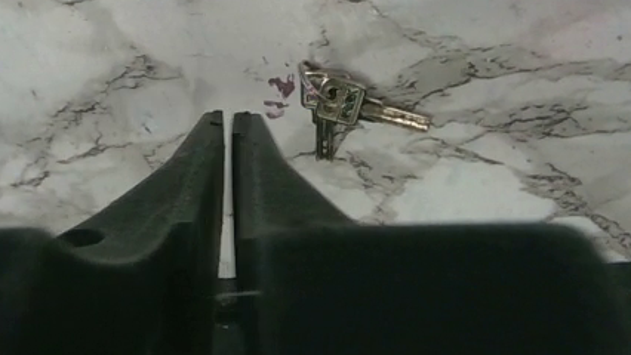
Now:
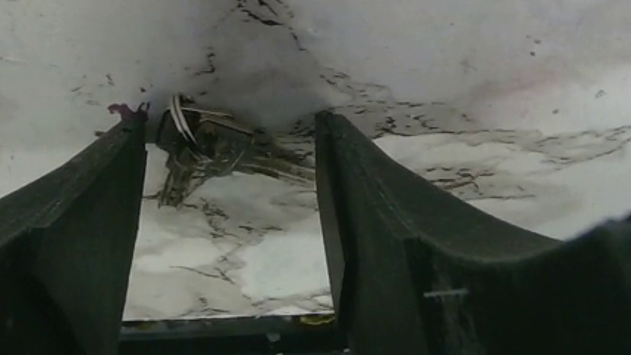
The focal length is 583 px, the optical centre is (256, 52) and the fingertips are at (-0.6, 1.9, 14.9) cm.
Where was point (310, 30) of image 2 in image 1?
[384, 1]
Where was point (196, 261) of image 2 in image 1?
[359, 212]
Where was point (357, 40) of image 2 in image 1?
[421, 2]
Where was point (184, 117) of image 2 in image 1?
[316, 82]
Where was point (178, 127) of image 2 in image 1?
[309, 91]
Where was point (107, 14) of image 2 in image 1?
[254, 13]
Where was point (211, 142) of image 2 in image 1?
[339, 100]
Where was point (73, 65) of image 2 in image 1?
[241, 53]
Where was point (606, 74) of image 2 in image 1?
out of view
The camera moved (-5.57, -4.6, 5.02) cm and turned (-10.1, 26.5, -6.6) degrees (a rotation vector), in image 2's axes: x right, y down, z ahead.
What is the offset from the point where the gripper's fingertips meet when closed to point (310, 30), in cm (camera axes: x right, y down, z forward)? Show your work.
In image 1: (384, 1)
Lens distortion: small
With the camera's turn undone = (384, 1) rotated by (10.1, -26.5, 6.6) degrees = (121, -108)
Disparity in x = 121 - 310 = -189 px
Pixels from centre = 121 - 256 = -135 px
Depth = (focal length * move right - pixels from centre * move ahead) / disparity = (583 * (-5.57) - (-135) * 5.02) / (-189) = (-3247.31 - (-677.7)) / (-189) = -2569.61 / (-189) = 13.6 cm
Right of the camera = (x - centre x) * depth / focal length = (310 - 256) * 13.6 / 583 = 1.3 cm
Down from the camera = (y - centre y) * depth / focal length = (30 - 52) * 13.6 / 583 = -0.5 cm
From the fingertips = (right, down, depth) - fingertips = (1.3, -0.5, 13.6) - (-0.6, 1.9, 14.9) = (1.9, -2.4, -1.3) cm
Is that point where the fingertips would close? no
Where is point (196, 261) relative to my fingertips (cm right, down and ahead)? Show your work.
In image 1: (359, 212)
Lens distortion: small
With the camera's turn undone = (359, 212) rotated by (10.1, -26.5, 6.6) degrees = (71, 102)
Disparity in y = 102 - 261 = -159 px
Pixels from centre = 102 - 52 = 50 px
Depth = (focal length * move down - pixels from centre * move ahead) / disparity = (583 * (-4.6) - 50 * 5.02) / (-159) = (-2681.8 - 251) / (-159) = -2932.8 / (-159) = 18.4 cm
Right of the camera = (x - centre x) * depth / focal length = (196 - 256) * 18.4 / 583 = -1.9 cm
Down from the camera = (y - centre y) * depth / focal length = (261 - 52) * 18.4 / 583 = 6.6 cm
From the fingertips = (right, down, depth) - fingertips = (-1.9, 6.6, 18.4) - (-0.6, 1.9, 14.9) = (-1.3, 4.7, 3.5) cm
Is that point where the fingertips would close? no
